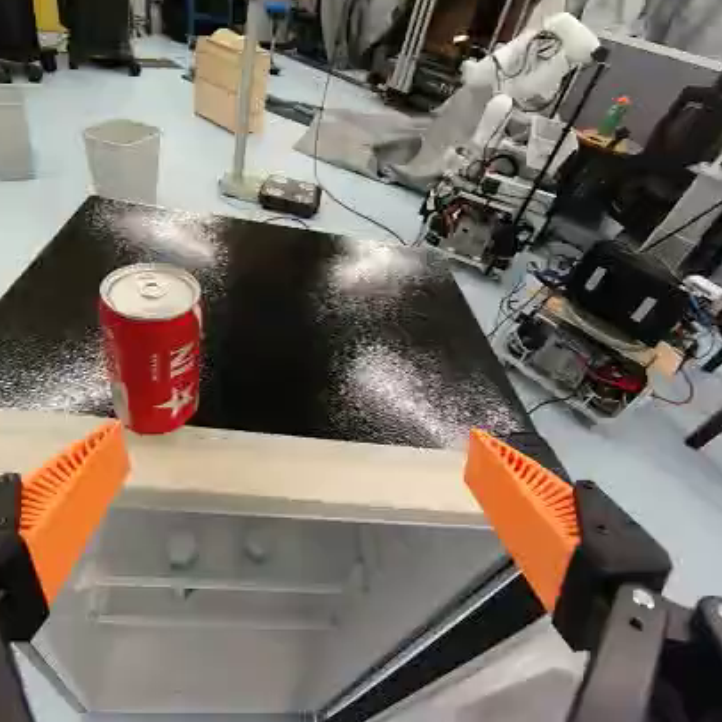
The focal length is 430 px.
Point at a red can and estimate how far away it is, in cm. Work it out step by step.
Location: (152, 349)
Edge pixels: (105, 350), (201, 345)
Size in pixels = sqrt((201 - 105)**2 + (350 - 345)**2) = 96 px
Real size ~ 5.8 cm
Depth = focal length * real size / size in pixels = 430 * 5.8 / 96 = 26.0 cm
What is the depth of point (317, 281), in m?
0.487
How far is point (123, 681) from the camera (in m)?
0.657
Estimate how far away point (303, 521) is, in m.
0.327
